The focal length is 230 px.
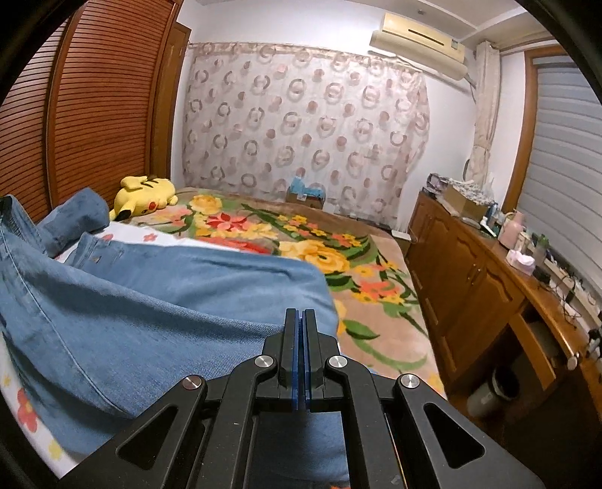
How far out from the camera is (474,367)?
0.94 metres

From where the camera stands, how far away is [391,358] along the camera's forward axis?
22.00 inches

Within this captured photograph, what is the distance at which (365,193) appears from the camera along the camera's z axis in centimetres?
198.9

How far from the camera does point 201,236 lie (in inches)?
36.51

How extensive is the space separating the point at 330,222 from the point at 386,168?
0.96m

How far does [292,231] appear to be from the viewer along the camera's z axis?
1.15 metres

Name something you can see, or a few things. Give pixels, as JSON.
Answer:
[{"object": "pants", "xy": [150, 308]}]

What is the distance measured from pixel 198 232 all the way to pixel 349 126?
60.79 inches

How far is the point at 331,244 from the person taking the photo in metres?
1.10

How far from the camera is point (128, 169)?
3.231 feet

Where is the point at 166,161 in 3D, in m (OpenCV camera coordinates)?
(-1.227, -0.974, 1.948)

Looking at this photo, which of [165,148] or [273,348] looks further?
[165,148]

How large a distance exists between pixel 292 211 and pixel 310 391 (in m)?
1.36

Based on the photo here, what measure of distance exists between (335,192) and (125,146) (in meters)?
1.65

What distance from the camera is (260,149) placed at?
6.342 feet

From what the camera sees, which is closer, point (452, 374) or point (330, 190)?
point (452, 374)

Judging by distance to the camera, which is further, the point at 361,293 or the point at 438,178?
the point at 438,178

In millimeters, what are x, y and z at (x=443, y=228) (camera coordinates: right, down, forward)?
(1048, -248, 1483)
